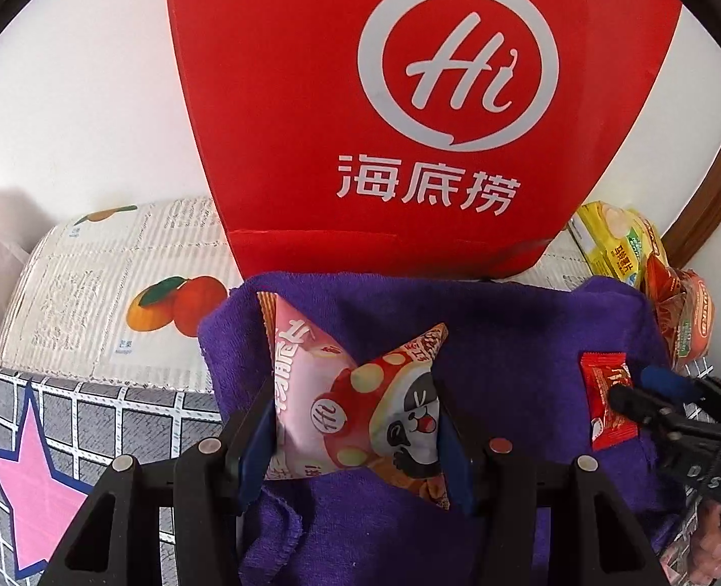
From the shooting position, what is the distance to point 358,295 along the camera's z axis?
174 mm

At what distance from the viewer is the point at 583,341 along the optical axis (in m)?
0.194

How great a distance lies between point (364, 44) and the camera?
8.6cm

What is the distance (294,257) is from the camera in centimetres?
18.9

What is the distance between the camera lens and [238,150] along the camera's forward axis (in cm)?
12.4

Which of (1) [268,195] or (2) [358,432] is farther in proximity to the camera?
(1) [268,195]

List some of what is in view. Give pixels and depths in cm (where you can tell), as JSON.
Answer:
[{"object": "desk", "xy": [82, 410]}, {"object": "tall red paper bag", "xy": [410, 107], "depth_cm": 11.0}, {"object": "puffy pink snack pouch", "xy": [355, 400], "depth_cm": 9.5}]

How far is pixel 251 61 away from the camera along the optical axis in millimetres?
87

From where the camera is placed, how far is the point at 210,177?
0.441ft

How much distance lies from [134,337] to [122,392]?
0.042 metres

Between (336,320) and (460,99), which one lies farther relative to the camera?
(336,320)

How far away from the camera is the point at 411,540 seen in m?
0.126

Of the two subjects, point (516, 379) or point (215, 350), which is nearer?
point (215, 350)

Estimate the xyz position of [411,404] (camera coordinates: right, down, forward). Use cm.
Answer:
(1.7, 3.6, 9.5)

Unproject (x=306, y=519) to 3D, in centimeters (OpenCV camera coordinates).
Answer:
(-2.7, 11.6, 12.7)

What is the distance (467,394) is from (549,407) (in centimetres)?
6.6

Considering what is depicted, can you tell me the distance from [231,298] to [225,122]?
9.3 centimetres

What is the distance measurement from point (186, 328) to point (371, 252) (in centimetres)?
13.3
